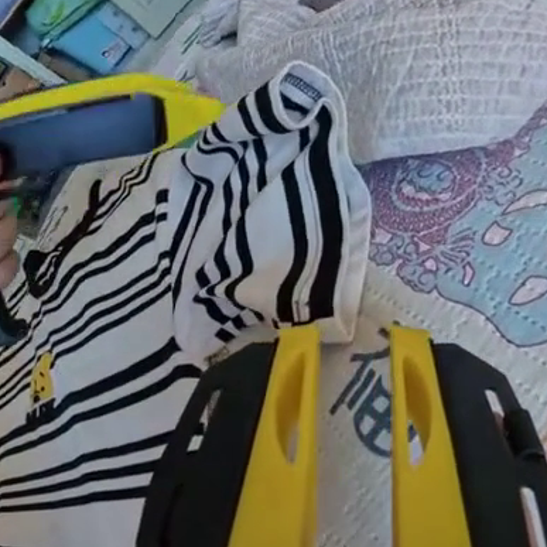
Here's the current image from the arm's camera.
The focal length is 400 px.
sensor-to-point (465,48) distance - 0.147m
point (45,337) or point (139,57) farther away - point (139,57)
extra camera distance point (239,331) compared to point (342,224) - 0.031m
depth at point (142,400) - 0.241m
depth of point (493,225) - 0.151m
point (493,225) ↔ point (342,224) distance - 0.067m
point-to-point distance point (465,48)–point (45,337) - 0.416m
